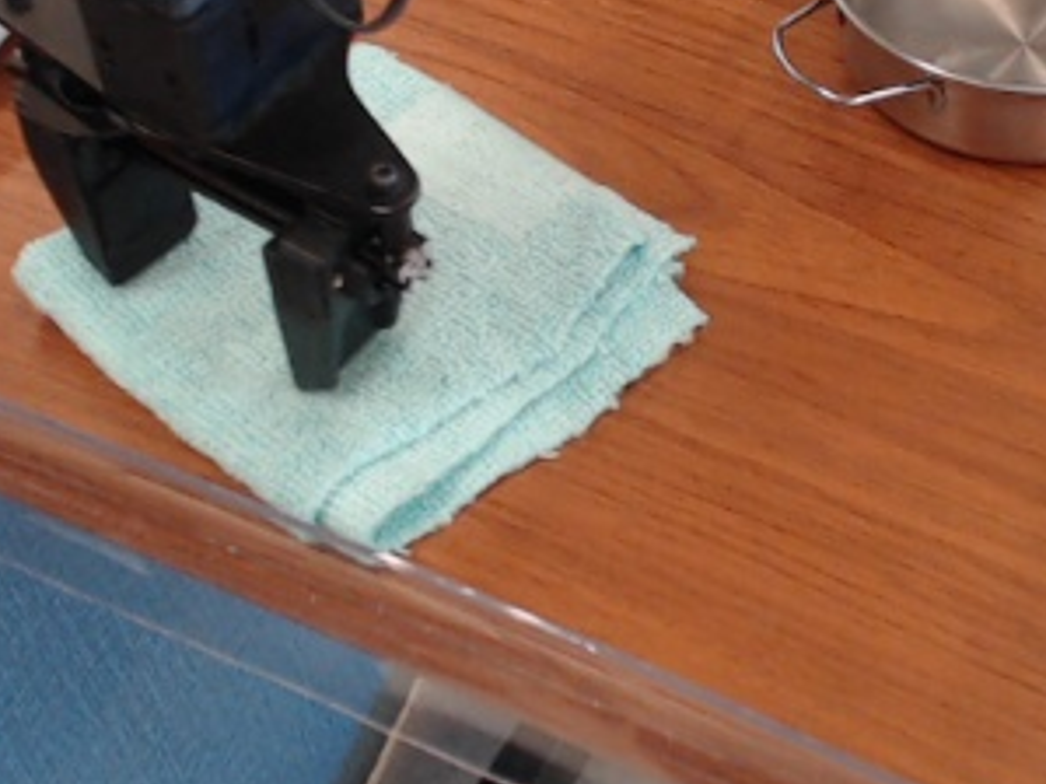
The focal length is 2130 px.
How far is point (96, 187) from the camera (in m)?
0.437
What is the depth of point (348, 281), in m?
0.410
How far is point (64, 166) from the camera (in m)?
0.429
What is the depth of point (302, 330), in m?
0.419
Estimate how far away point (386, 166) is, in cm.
39.4
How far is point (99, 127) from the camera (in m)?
0.430
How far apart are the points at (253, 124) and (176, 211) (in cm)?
7.4
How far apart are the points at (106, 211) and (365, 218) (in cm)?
7.2
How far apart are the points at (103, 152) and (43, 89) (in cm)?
1.8
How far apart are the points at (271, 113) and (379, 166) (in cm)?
2.5
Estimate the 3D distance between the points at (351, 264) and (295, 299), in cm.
1.3
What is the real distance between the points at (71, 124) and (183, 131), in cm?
4.0
